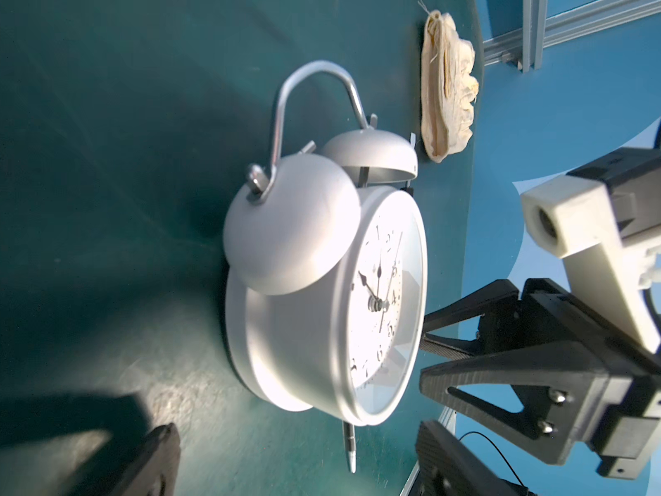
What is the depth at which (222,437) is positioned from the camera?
112mm

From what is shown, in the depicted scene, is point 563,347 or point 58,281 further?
point 563,347

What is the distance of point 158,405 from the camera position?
0.290 ft

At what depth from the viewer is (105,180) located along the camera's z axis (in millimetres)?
74

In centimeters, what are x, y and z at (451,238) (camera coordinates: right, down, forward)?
(20.3, -1.3, 50.2)

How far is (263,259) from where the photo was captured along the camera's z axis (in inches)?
3.11

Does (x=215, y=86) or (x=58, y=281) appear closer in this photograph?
(x=58, y=281)

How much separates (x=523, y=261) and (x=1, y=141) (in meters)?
0.73

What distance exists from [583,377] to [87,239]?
0.21m

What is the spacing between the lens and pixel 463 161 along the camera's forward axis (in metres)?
0.53

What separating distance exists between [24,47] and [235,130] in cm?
6.1

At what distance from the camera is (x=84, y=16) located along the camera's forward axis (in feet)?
0.23

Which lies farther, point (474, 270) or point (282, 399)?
point (474, 270)

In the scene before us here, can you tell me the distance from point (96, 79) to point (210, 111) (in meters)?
0.04

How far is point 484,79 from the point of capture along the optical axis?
2.058ft

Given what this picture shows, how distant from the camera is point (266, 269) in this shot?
0.08m

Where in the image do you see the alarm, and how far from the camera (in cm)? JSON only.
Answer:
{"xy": [321, 301], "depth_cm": 8.6}

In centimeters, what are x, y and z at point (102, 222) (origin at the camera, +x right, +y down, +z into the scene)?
(-6.6, -0.7, 7.4)
